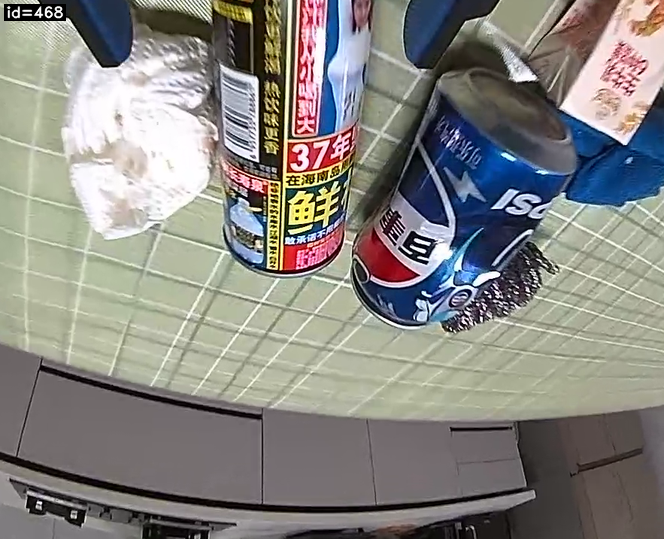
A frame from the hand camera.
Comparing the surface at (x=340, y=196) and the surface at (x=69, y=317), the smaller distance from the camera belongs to the surface at (x=340, y=196).
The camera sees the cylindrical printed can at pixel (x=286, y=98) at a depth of 12 cm.
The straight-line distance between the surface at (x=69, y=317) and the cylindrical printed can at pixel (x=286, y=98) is 24 cm.
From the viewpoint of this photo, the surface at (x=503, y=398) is 47 cm away.
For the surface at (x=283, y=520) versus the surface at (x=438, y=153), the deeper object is the surface at (x=283, y=520).
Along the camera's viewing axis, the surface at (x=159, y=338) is 31 cm out.
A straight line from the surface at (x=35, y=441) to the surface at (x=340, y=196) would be 138 cm long.
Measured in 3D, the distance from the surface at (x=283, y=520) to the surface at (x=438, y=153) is 149 cm.
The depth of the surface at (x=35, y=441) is 109 cm.
